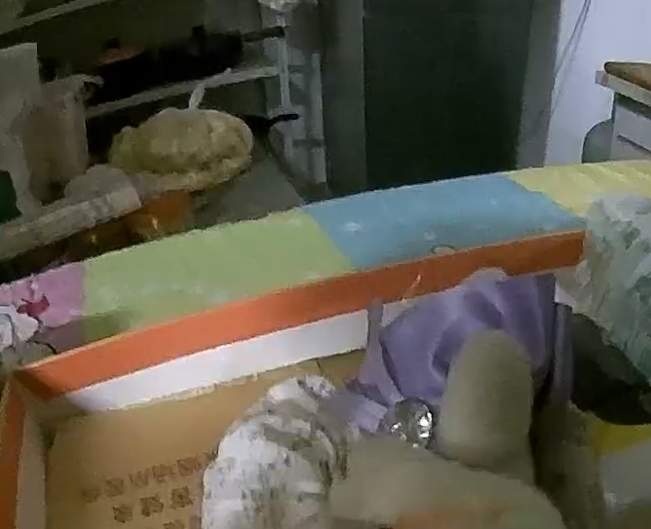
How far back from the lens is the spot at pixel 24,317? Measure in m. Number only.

0.279

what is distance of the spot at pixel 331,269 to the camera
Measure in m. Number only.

0.283

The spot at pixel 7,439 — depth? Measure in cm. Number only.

16.1

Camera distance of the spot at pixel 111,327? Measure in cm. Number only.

26.0

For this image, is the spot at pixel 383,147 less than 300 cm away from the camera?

Yes.

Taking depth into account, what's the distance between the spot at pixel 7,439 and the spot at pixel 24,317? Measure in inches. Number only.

5.3

